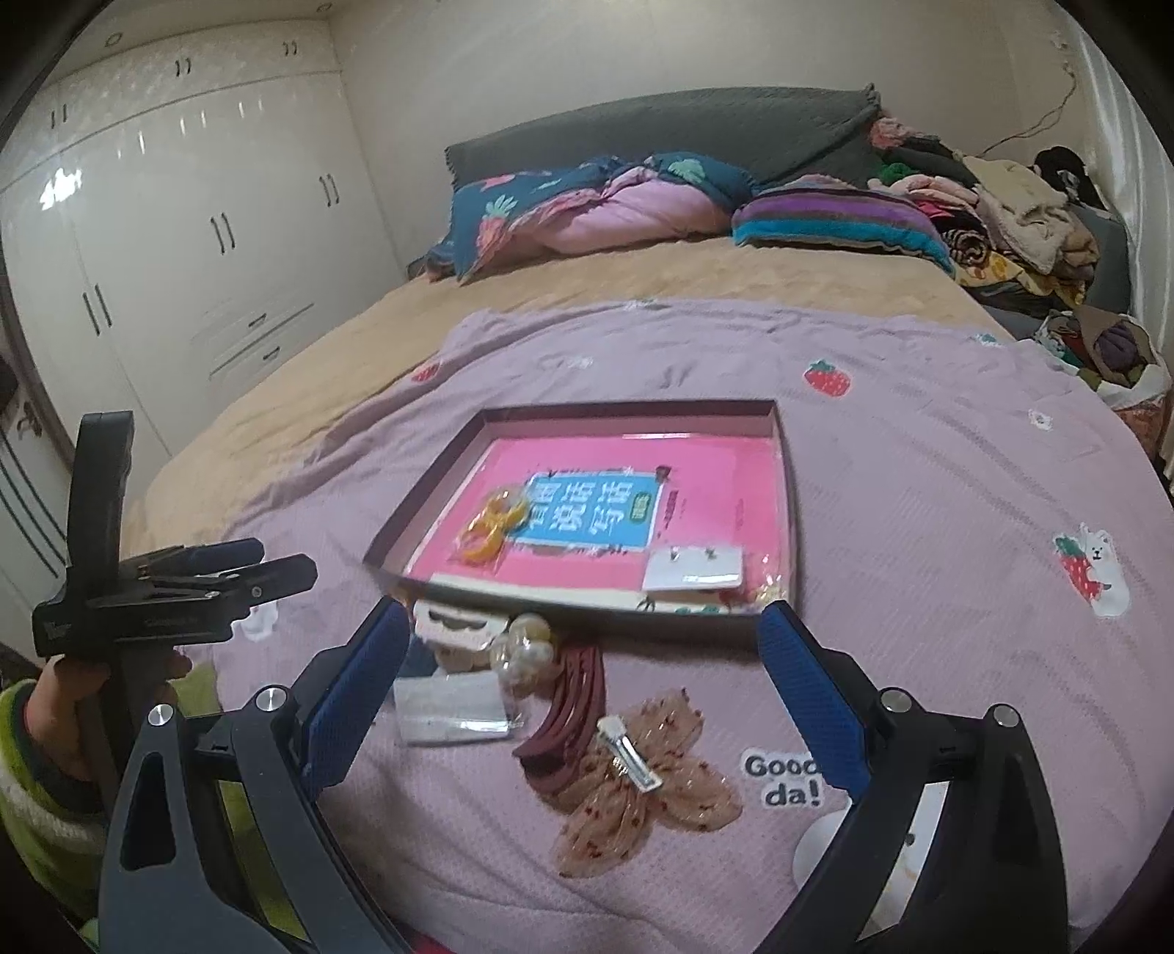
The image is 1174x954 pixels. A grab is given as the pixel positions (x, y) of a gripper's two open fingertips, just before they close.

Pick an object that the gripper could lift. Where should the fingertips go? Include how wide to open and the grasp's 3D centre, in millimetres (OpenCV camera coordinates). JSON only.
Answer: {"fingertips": [[465, 517], [539, 536]], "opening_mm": 80, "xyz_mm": [-69, 36, 368]}

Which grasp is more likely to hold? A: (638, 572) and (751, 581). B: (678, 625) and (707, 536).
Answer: A

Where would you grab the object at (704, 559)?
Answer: [[635, 579], [754, 571]]

